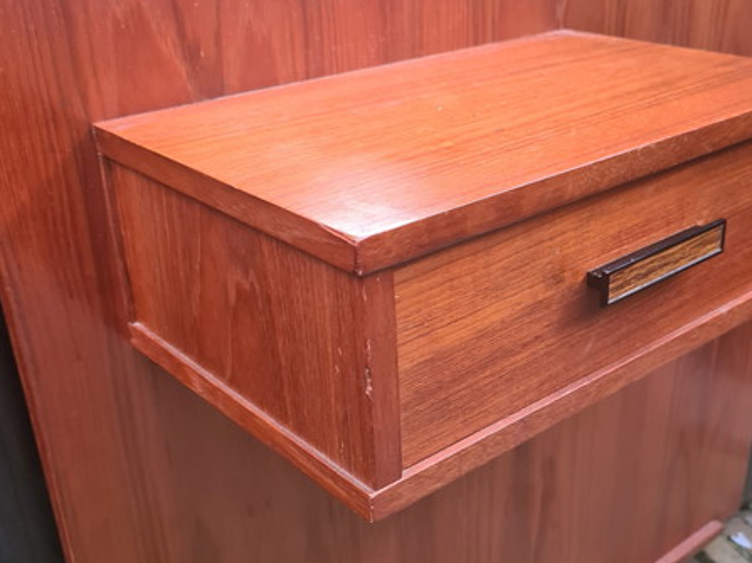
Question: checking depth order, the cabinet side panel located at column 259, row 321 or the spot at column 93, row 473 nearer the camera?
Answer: cabinet side panel located at column 259, row 321

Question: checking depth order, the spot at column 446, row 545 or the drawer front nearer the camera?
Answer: drawer front

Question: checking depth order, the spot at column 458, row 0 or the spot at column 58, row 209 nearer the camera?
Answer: spot at column 58, row 209

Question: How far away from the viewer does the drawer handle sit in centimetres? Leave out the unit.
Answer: 93.5

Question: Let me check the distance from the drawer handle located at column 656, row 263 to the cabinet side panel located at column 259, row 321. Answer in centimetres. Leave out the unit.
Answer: 26.1

